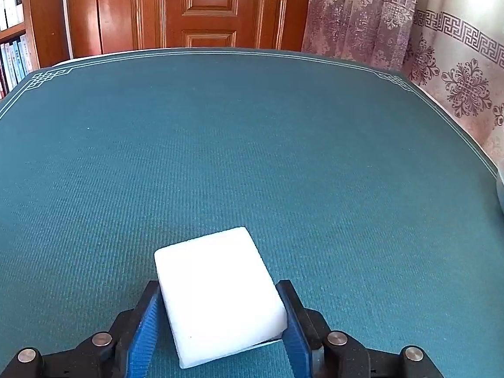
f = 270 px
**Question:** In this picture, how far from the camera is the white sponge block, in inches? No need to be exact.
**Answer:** 4 inches

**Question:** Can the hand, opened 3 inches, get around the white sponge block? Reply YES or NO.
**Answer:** YES

